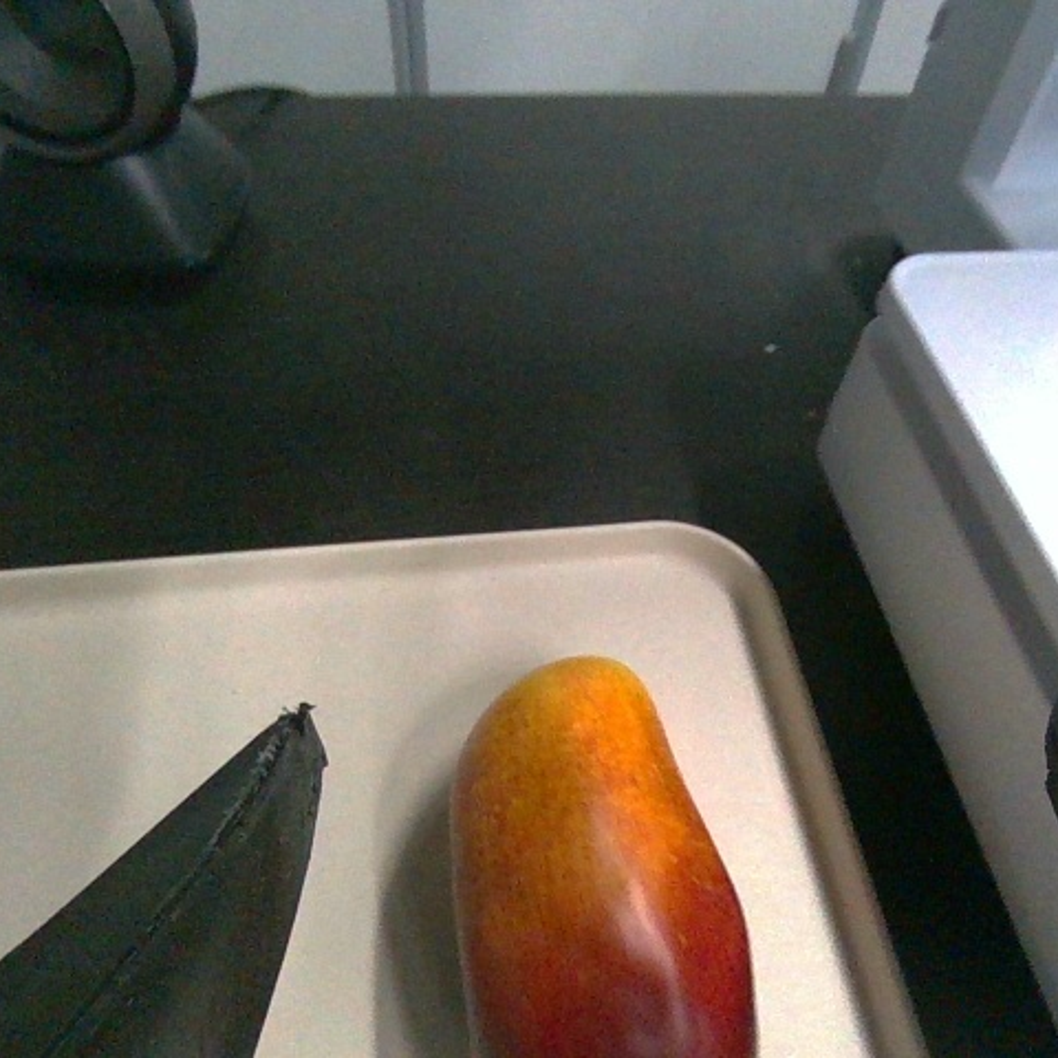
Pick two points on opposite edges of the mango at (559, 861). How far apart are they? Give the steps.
Real span ~ 5.4 cm
Opposite edges: (455, 867), (717, 854)
Apparent span = sqrt((717 - 455)**2 + (867 - 854)**2) = 262 px
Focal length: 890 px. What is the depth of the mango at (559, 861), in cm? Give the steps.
Distance = focal length * real span / apparent span = 890 * 5.4 / 262 = 18.3 cm
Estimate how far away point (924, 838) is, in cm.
23.5
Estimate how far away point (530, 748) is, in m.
0.194
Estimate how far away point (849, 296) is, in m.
0.388
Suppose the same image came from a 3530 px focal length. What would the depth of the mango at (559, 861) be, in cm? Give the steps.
Distance = focal length * real span / apparent span = 3530 * 5.4 / 262 = 72.8 cm
